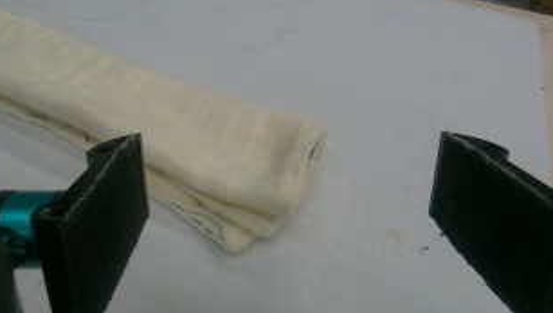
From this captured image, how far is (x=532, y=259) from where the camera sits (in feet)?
0.243

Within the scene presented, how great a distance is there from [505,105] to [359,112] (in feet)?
0.346

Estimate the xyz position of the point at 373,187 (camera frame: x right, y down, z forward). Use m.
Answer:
(0.051, 0.016, 0.212)

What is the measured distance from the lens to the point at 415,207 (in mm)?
205

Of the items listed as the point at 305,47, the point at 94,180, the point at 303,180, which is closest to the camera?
the point at 94,180

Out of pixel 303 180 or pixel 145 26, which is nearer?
pixel 303 180

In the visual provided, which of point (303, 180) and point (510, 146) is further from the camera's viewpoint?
point (510, 146)

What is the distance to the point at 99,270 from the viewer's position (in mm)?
74

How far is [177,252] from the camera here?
6.77 inches

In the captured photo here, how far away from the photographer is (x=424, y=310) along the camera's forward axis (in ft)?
0.549

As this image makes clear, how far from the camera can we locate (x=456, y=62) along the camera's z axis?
1.027 feet

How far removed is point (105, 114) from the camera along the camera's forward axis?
0.194 metres

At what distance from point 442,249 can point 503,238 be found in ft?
0.380

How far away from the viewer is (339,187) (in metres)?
0.209

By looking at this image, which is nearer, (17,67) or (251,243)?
(251,243)

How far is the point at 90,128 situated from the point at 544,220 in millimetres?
187

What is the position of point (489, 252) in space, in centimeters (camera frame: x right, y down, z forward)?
(4.4, 2.0, 8.5)

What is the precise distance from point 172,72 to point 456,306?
0.214m

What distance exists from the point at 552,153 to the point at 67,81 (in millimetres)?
293

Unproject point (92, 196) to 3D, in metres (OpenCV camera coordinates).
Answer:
(-0.035, 0.008, 0.071)

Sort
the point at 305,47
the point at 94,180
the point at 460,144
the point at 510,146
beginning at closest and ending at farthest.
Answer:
the point at 94,180 < the point at 460,144 < the point at 510,146 < the point at 305,47

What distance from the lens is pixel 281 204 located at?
0.165 meters

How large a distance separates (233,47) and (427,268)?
0.204 meters
